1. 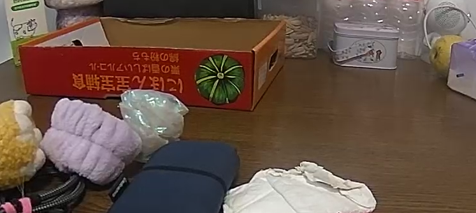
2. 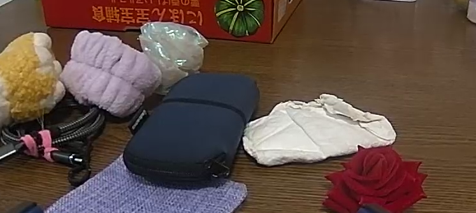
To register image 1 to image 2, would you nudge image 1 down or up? Up
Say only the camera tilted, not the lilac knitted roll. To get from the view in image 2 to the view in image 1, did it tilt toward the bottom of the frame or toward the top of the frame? Toward the top of the frame
